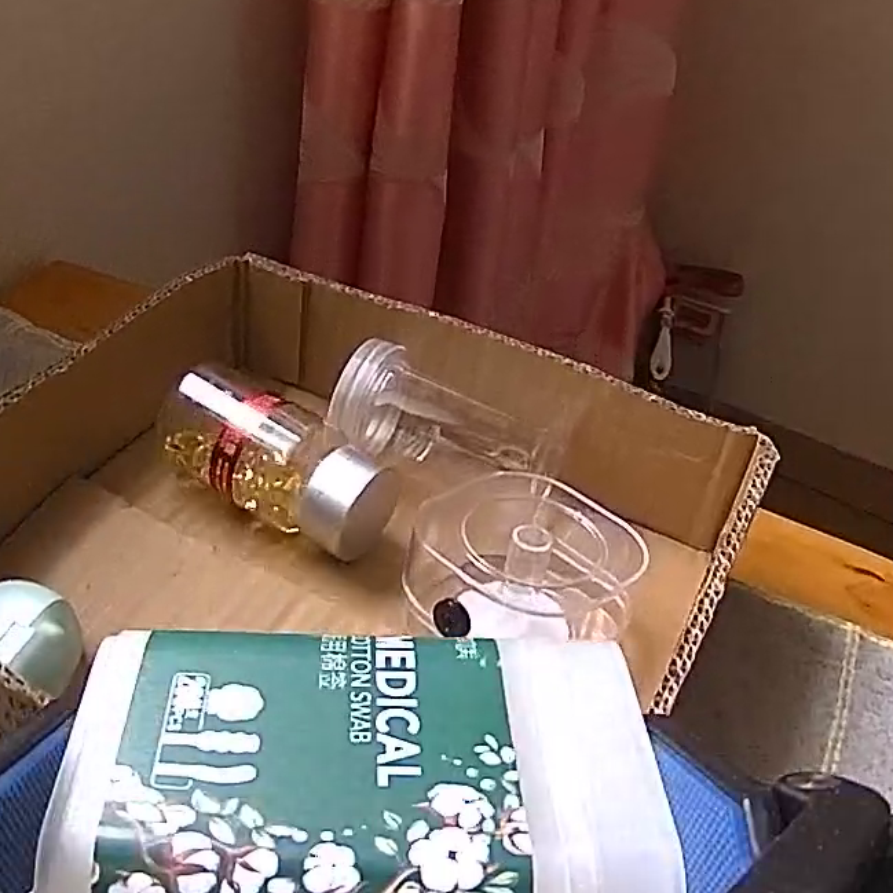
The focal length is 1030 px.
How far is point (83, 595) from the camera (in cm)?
36.5
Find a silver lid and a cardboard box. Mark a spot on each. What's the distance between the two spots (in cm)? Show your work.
Silver lid: pixel (346, 501), depth: about 36.7 cm
Cardboard box: pixel (55, 482), depth: about 40.4 cm
Offset in the image plane: about 11.8 cm
Depth offset = 40.4 - 36.7 = 3.7 cm
Distance = sqrt(offset in the image plane^2 + depth offset^2) = sqrt(11.8^2 + 3.7^2) = 12.4 cm
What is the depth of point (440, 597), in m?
0.344
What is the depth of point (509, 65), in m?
0.716
